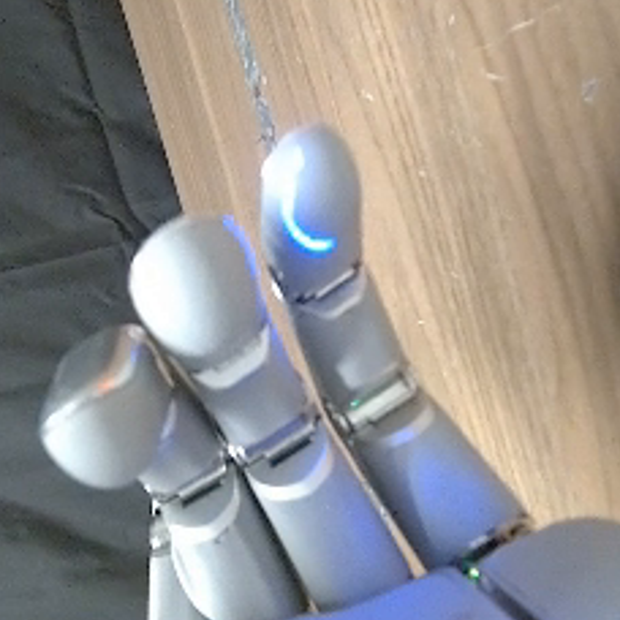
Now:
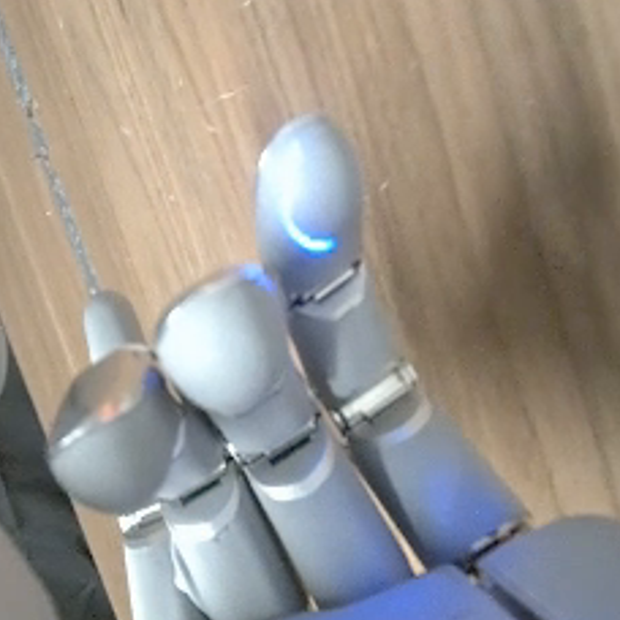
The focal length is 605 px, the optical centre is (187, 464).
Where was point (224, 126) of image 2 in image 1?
[510, 71]
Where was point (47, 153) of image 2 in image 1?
[273, 135]
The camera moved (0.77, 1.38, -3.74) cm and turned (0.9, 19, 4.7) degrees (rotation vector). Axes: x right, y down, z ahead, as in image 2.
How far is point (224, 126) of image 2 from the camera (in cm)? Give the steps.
Match in image 1: (510, 71)
Lens distortion: small, but non-square pixels can throw off triangulation
Depth ≈ 22.1 cm
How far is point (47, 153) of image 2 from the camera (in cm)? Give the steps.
Match in image 1: (273, 135)
Lens distortion: small, but non-square pixels can throw off triangulation
Depth ≈ 36.8 cm
